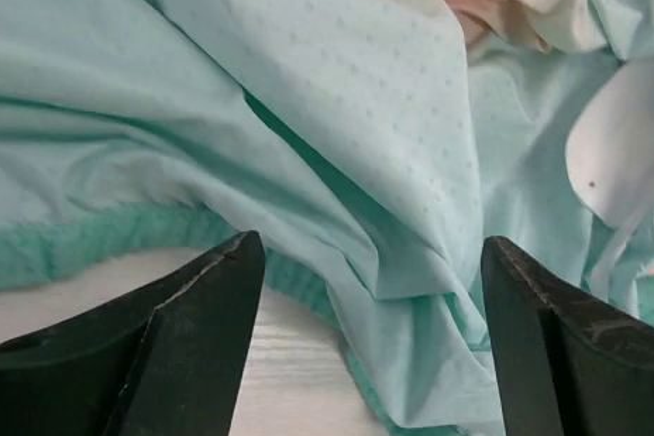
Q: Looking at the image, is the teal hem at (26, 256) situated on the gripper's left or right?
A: The teal hem at (26, 256) is positioned to the gripper's left.
